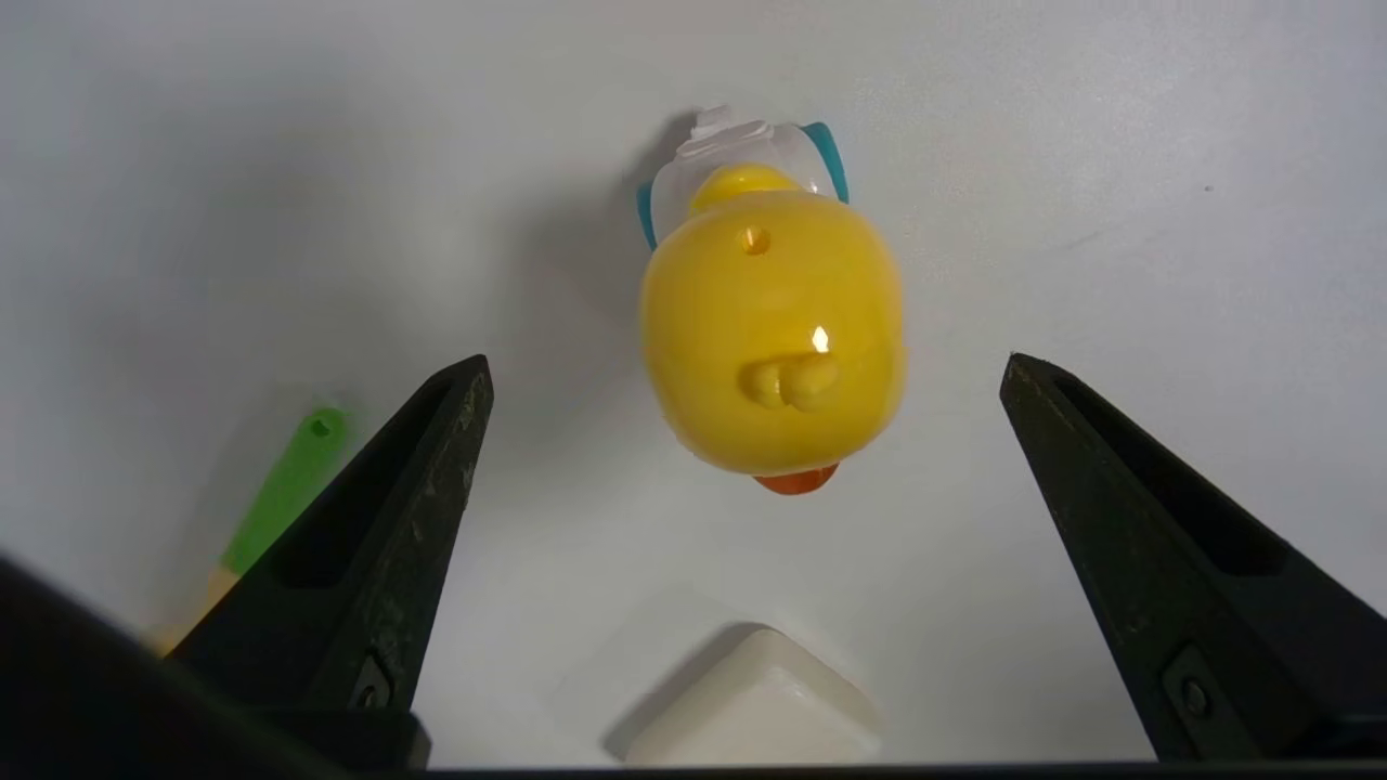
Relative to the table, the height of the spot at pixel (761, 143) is 1.3 in.
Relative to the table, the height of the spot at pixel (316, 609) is 6.5 in.
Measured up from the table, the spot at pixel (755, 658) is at 0.7 in.
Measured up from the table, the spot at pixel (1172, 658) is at 6.0 in.
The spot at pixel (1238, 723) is 6.4 in above the table.
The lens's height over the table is 8.7 in.
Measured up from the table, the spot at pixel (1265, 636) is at 6.4 in.
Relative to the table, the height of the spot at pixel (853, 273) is 4.5 in.
